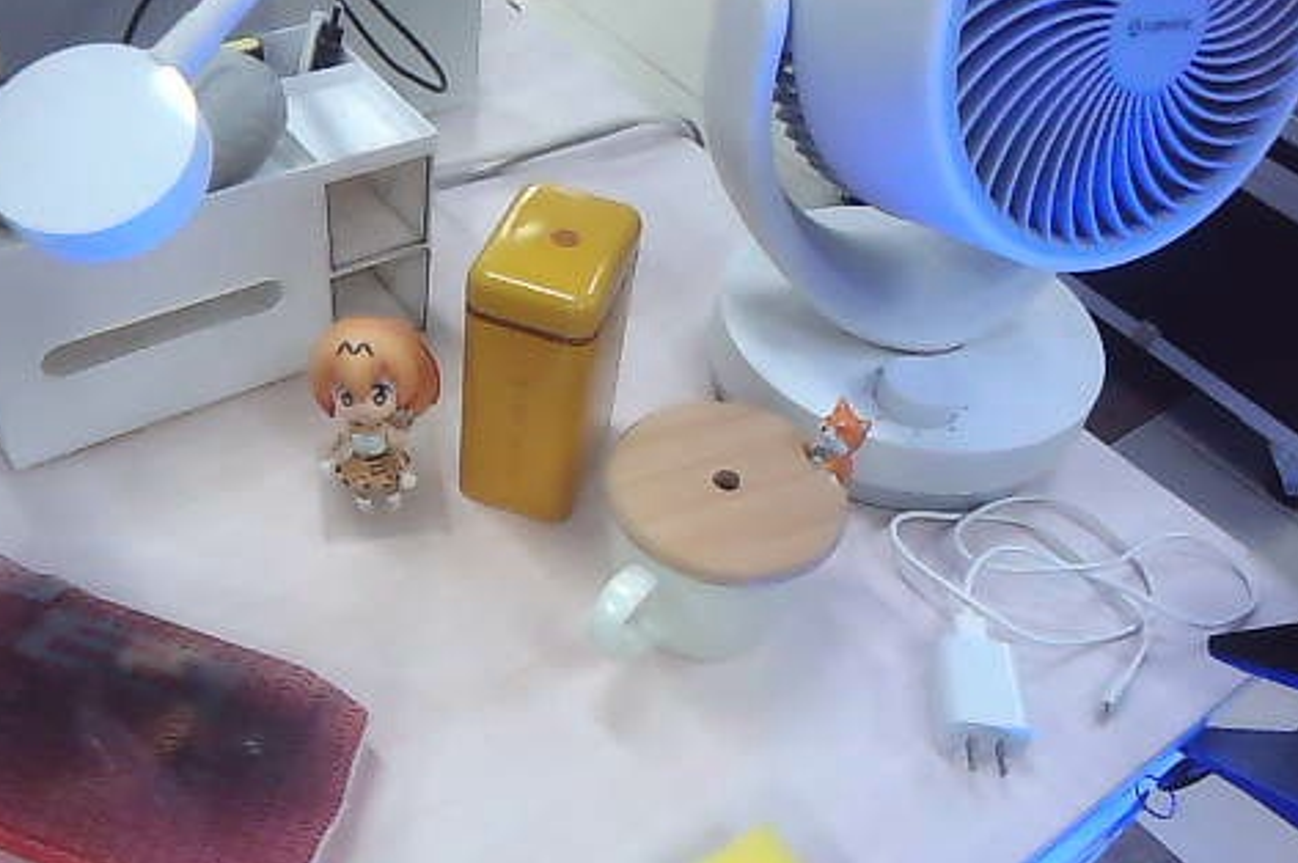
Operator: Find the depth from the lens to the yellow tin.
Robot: The yellow tin sits about 52.4 cm away.
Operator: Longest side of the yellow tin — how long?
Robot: It's about 15.4 cm long.
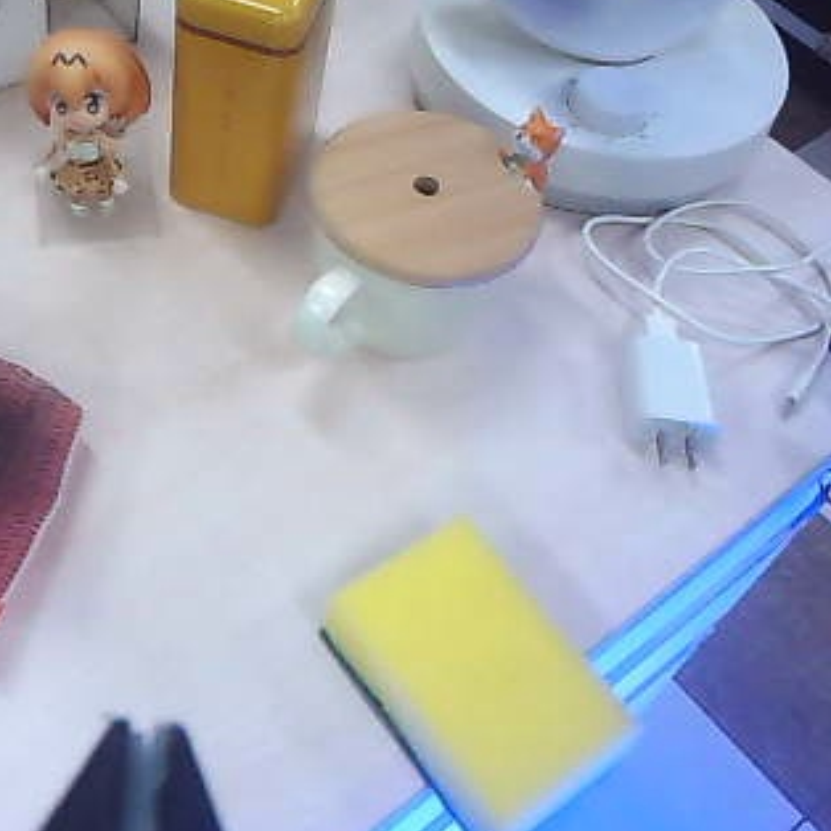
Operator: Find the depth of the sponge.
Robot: The sponge sits about 43.8 cm away.
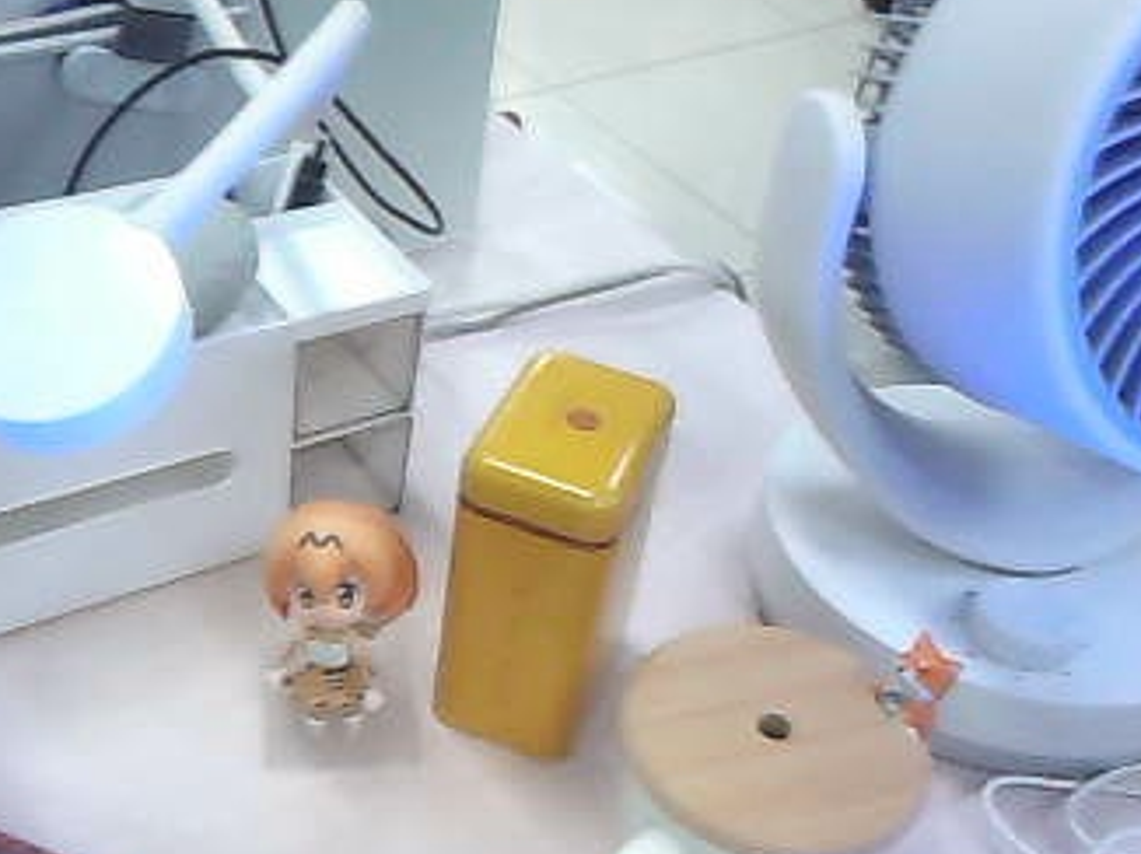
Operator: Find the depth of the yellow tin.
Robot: The yellow tin sits about 55.3 cm away.
